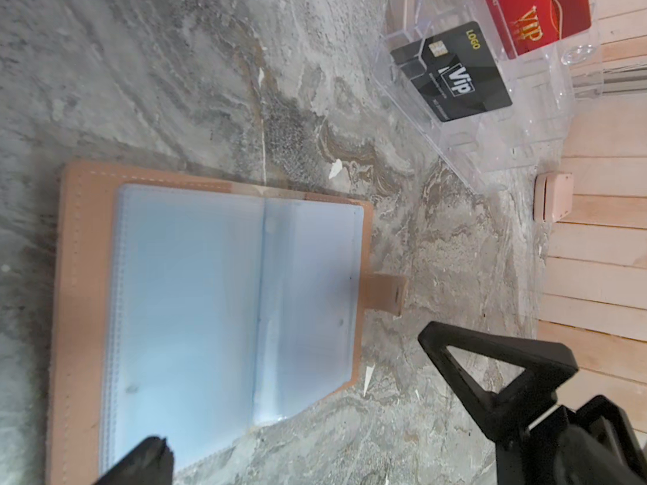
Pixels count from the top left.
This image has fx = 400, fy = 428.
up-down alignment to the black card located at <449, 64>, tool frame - 6.1 cm up
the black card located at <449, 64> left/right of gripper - right
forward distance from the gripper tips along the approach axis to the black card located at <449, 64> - 19.9 cm
